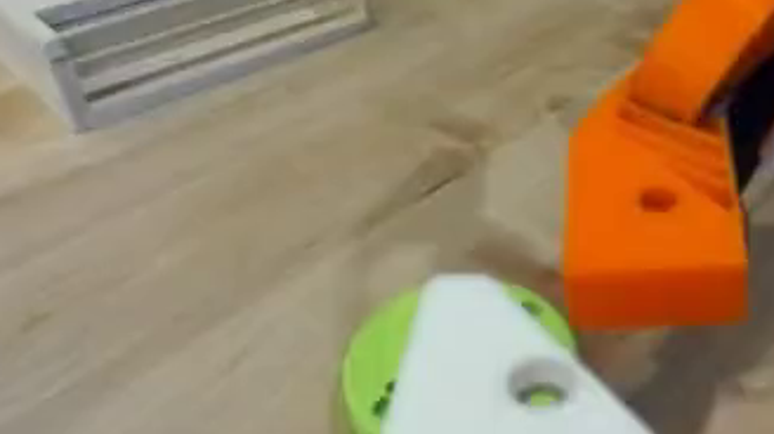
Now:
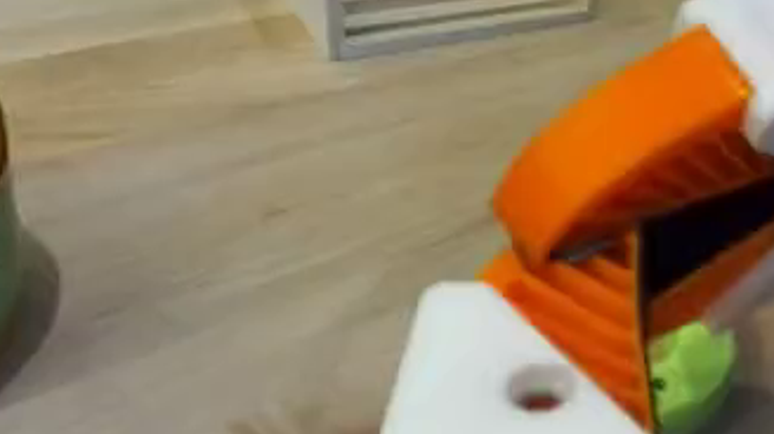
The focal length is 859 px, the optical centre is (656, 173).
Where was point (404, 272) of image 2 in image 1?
[207, 352]
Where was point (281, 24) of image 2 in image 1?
[9, 102]
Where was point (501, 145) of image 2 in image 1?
[293, 185]
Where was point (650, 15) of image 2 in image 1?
[437, 9]
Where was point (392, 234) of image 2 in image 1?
[183, 313]
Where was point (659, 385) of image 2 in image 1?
hidden
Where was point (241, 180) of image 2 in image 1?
out of view
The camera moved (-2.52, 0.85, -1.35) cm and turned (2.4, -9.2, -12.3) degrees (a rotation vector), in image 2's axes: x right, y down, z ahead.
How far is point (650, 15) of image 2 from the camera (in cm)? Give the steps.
Match in image 1: (437, 9)
Lens distortion: small
With the camera's turn undone = (437, 9) rotated by (-2.4, 9.2, 12.3) degrees = (614, 22)
Parallax in x = 614 − 650 = -36 px
Pixels from centre = 614 − 656 = -42 px
Depth = (focal length × move right − pixels from centre × move ahead) / parallax = (859 × (-2.52) − (-42) × (-1.35)) / (-36) = (-2164.68 − 56.7) / (-36) = -2221.38 / (-36) = 61.7 cm
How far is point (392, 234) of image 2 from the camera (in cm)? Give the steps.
Match in image 1: (183, 313)
Lens distortion: small
With the camera's turn undone = (183, 313) rotated by (-2.4, 9.2, 12.3) degrees = (326, 255)
Parallax in x = 326 − 392 = -66 px
Pixels from centre = 326 − 656 = -330 px
Depth = (focal length × move right − pixels from centre × move ahead) / parallax = (859 × (-2.52) − (-330) × (-1.35)) / (-66) = (-2164.68 − 445.5) / (-66) = -2610.18 / (-66) = 39.5 cm
